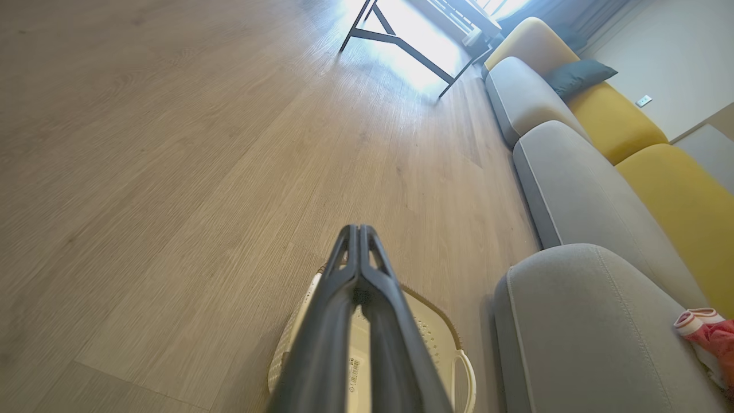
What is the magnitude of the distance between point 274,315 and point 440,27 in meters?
3.46

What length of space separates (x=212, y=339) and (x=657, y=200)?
2002 mm

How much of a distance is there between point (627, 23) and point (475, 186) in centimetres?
296.8

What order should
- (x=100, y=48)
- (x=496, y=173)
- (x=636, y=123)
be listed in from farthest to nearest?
(x=636, y=123) > (x=496, y=173) > (x=100, y=48)

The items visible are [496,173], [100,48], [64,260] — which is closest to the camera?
[64,260]

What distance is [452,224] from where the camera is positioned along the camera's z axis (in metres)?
0.98

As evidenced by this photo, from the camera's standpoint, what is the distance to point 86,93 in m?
0.56

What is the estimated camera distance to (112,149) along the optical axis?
0.53 m

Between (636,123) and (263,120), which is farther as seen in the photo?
(636,123)

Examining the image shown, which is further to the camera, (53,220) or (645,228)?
(645,228)

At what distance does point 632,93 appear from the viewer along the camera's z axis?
2185 mm

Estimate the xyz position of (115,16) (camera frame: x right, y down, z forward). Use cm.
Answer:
(-66.9, -48.8, 71.9)

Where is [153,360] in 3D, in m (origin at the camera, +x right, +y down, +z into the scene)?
(-0.297, 0.231, 0.383)

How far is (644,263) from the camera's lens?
84.4cm

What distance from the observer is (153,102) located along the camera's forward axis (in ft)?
2.08

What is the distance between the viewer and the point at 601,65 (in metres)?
2.15

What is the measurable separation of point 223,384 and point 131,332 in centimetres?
15.1

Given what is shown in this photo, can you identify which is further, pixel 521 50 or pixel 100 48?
pixel 521 50

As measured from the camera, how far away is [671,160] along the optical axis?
1427 mm

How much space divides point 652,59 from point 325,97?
288.4 cm

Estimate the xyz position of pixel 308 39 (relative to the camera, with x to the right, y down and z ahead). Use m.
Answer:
(-0.243, -0.689, 1.213)

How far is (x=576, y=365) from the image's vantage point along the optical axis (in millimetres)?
509

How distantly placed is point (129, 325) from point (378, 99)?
1119 mm
